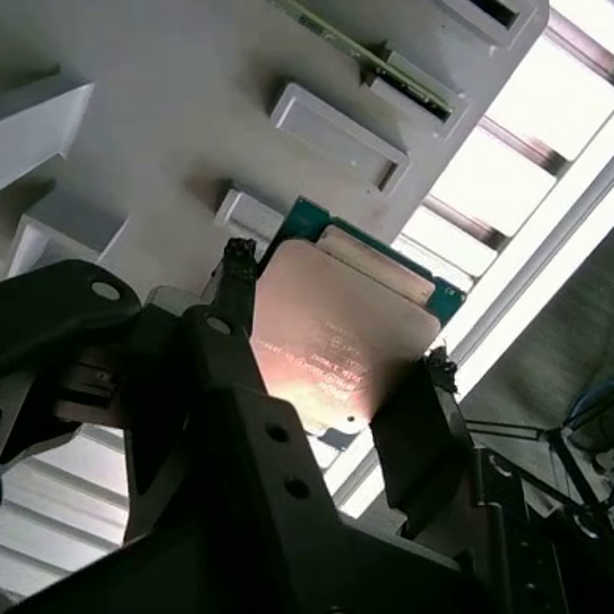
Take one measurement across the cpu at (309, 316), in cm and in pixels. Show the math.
Real size: about 4.2 cm
Edges: (255, 283), (404, 373)
Size in pixels = sqrt((404 - 255)^2 + (373 - 283)^2) = 174 px
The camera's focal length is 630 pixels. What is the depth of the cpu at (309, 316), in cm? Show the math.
Depth = focal length * real size / size in pixels = 630 * 4.2 / 174 = 15.2 cm
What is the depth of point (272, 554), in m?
0.068
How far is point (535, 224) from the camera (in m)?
0.283
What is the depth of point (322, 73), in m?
0.246
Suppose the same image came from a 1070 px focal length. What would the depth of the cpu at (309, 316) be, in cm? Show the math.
Depth = focal length * real size / size in pixels = 1070 * 4.2 / 174 = 25.8 cm
